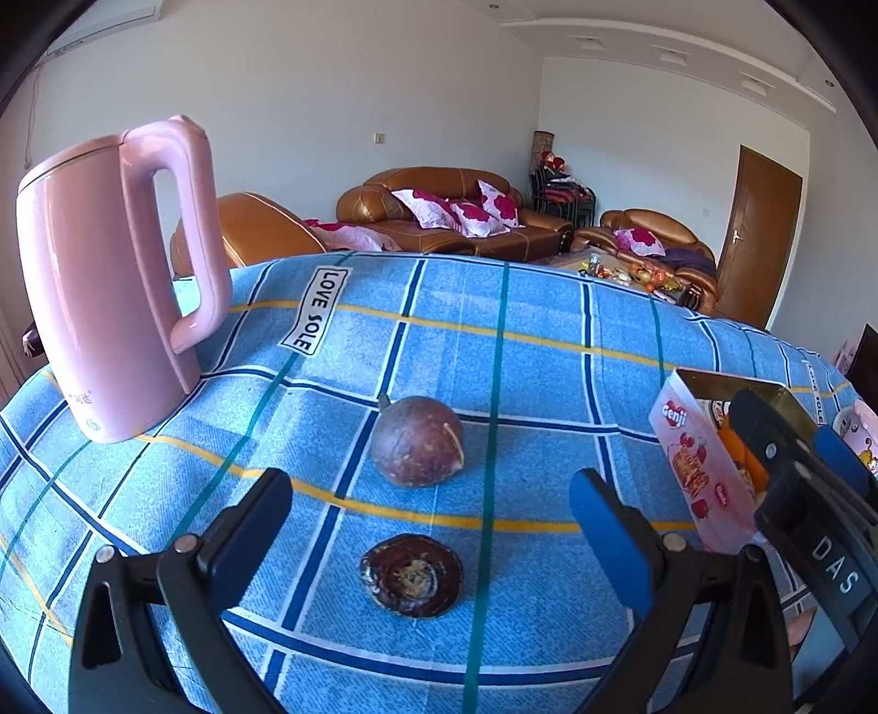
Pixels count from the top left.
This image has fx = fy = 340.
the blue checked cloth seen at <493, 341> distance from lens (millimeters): 261
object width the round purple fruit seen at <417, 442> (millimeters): 46
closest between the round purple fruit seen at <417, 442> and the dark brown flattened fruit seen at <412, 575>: dark brown flattened fruit
